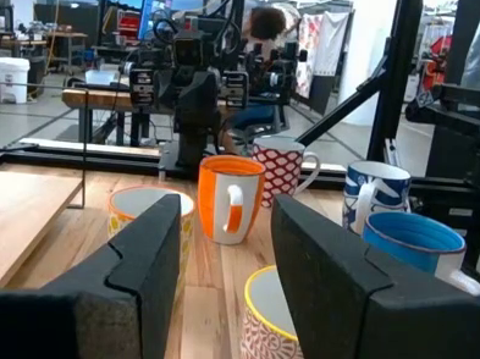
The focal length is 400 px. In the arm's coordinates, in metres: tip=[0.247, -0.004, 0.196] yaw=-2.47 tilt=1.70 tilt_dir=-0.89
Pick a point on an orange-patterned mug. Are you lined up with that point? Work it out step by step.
Orange-patterned mug: at (243, 182)
Going straight down, the gripper lands: below the image
Gap right in the image ≈ 0.057 m
Gap up in the image ≈ 0.366 m
Image right, in the arm's axes = (cos(yaw), sin(yaw)) = (cos(-2.47), sin(-2.47)) = (-0.783, -0.622)
Image up, in the arm's axes = (-sin(yaw), cos(yaw)) = (0.622, -0.783)
Move = gap right · image right + gap up · image up = 0.057 · (-0.783, -0.622) + 0.366 · (0.622, -0.783) = (0.183, -0.322) m
Target = tip + move = (0.247, -0.004) + (0.183, -0.322) = (0.430, -0.326) m
Distance to move = √(0.183² + (-0.322)²) = 0.370 m
Lined up (within 0.02 m)? 0.370 ≥ 0.02, so no
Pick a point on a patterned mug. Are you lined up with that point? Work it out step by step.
Patterned mug: at (268, 341)
Going straight down, the gripper lands: below the image
Gap right in the image ≈ 0.041 m
Gap up in the image ≈ 0.098 m
Image right, in the arm's axes = (cos(yaw), sin(yaw)) = (cos(-2.47), sin(-2.47)) = (-0.783, -0.622)
Image up, in the arm's axes = (-sin(yaw), cos(yaw)) = (0.622, -0.783)
Move = gap right · image right + gap up · image up = 0.041 · (-0.783, -0.622) + 0.098 · (0.622, -0.783) = (0.029, -0.102) m
Target = tip + move = (0.247, -0.004) + (0.029, -0.102) = (0.276, -0.106) m
Distance to move = √(0.029² + (-0.102)²) = 0.106 m
Lined up (within 0.02 m)? 0.106 ≥ 0.02, so no
